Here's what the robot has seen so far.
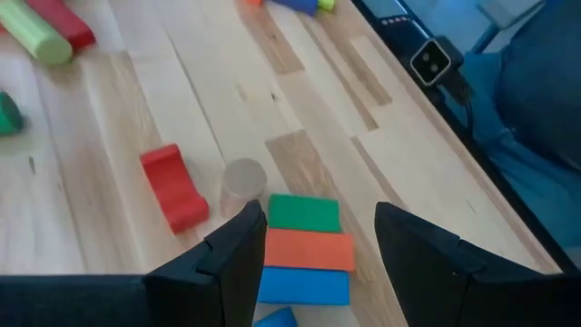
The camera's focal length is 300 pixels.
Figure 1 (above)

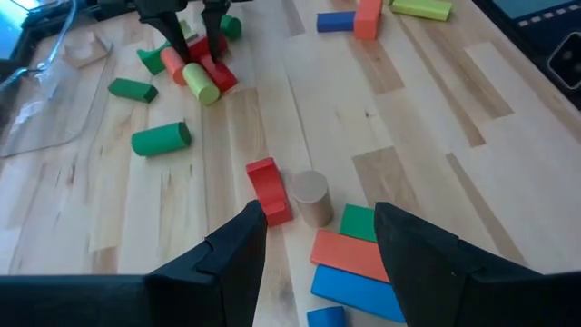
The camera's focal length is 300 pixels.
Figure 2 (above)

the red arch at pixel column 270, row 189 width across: 1.2 inches
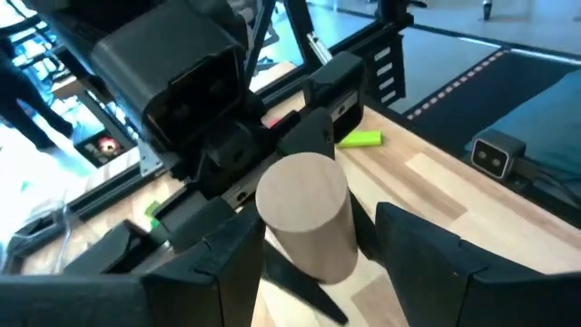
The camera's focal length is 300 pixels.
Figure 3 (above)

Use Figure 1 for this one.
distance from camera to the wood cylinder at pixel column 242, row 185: 7.8 inches
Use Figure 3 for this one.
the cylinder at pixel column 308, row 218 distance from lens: 3.5 inches
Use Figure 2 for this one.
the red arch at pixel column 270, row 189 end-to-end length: 2.6 inches
